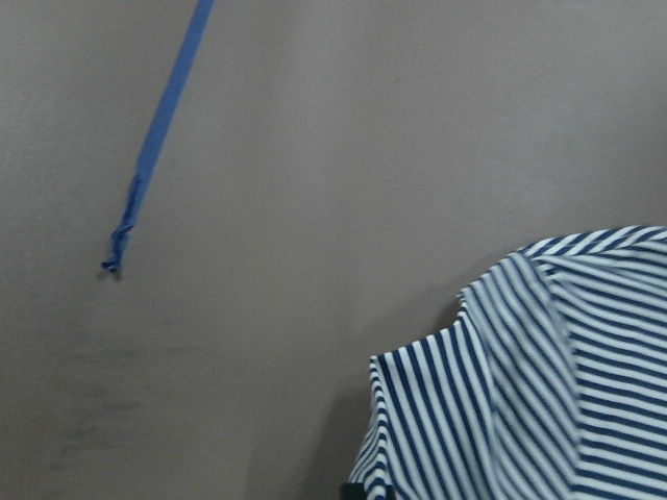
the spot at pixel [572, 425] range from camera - 23 centimetres.
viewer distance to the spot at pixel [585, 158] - 30 centimetres.
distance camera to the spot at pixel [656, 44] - 34 centimetres.
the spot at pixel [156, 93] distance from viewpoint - 29 centimetres.
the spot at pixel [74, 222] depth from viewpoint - 26 centimetres.
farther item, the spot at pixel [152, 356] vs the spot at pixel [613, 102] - The spot at pixel [613, 102].
